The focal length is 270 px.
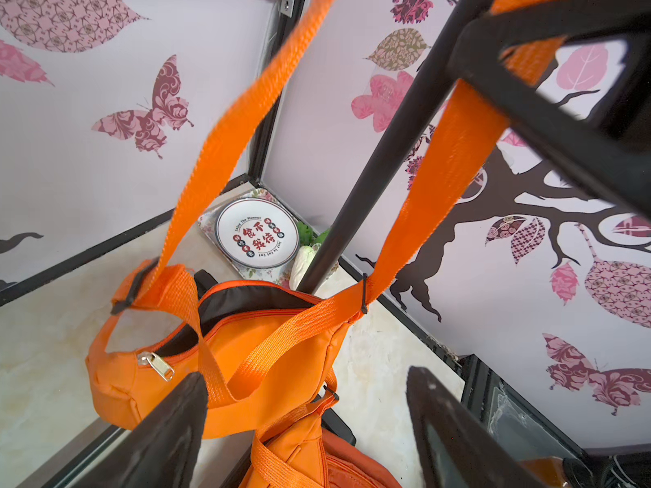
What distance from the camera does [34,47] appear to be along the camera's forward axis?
0.287 m

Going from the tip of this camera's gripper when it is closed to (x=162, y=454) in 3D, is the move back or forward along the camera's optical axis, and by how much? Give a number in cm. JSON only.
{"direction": "back", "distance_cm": 2.9}

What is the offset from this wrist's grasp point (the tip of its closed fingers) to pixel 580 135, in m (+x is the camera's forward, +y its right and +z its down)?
(-0.001, 0.091, -0.081)

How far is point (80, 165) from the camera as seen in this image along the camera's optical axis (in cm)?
41.0

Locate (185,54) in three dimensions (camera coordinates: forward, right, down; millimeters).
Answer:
(442, -242, -307)

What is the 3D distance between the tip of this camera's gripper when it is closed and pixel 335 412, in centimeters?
43.0

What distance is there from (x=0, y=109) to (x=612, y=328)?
0.965 m

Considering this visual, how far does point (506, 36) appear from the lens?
0.318 feet

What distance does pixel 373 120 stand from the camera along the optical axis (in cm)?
56.7

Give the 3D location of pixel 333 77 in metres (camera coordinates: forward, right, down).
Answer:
(0.571, 0.016, -0.331)

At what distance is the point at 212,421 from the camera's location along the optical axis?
228 mm

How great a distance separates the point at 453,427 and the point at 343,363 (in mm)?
524

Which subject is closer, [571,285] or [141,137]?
[141,137]

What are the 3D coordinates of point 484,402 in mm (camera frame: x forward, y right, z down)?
(638, 343, 324)

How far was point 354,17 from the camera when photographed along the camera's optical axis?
19.61 inches

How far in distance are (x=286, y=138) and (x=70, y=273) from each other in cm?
53.9

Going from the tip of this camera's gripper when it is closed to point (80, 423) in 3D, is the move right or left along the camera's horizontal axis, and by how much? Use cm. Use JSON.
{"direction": "left", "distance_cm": 33.0}

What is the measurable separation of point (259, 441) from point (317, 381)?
0.498ft

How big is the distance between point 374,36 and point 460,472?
0.592 metres

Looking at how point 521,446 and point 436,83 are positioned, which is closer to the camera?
point 436,83

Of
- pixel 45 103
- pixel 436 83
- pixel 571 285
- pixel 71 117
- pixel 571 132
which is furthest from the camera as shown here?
pixel 571 285

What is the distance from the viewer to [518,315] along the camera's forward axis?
603 mm

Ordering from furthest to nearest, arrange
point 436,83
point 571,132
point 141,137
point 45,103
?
point 141,137
point 45,103
point 436,83
point 571,132

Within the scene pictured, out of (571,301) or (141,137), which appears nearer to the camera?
(141,137)

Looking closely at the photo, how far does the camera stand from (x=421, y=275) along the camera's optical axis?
686 mm

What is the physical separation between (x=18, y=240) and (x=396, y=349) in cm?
72.5

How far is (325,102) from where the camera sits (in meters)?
0.607
